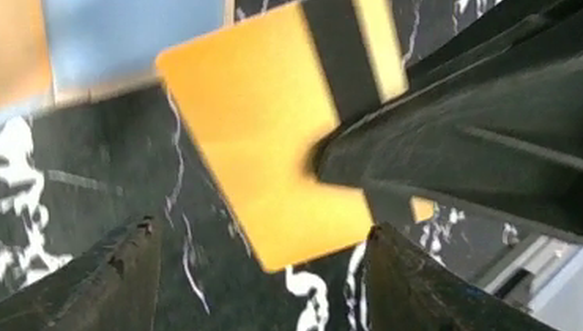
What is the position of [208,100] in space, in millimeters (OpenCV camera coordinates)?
(-20, -16, 163)

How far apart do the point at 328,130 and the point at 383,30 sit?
0.099 feet

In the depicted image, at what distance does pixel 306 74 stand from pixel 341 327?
0.798 ft

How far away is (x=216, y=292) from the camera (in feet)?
0.958

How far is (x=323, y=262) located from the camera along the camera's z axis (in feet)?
1.122

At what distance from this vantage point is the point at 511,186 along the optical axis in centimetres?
19.0

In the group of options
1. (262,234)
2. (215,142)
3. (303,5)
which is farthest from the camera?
(262,234)

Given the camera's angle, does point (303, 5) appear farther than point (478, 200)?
No

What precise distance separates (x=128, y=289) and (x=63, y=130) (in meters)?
0.113

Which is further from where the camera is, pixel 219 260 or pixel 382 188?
pixel 219 260

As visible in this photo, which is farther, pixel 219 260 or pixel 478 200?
pixel 219 260

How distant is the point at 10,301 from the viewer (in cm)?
9.4

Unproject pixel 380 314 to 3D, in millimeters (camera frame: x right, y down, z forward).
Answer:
(16, 27, 123)

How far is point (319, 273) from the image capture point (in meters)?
0.343

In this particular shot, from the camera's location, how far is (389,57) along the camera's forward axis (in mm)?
165

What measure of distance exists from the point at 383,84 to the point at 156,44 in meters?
0.079

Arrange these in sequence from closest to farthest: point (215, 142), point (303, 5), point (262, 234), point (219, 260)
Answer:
point (303, 5) < point (215, 142) < point (262, 234) < point (219, 260)

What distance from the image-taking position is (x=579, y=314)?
70.9 cm

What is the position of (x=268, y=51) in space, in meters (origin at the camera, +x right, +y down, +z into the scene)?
(-0.005, -0.026, 0.157)

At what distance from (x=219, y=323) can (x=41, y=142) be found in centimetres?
13.0

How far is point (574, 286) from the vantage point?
66.1 centimetres

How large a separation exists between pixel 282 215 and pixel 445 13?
0.617 ft

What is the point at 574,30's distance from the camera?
0.523 feet
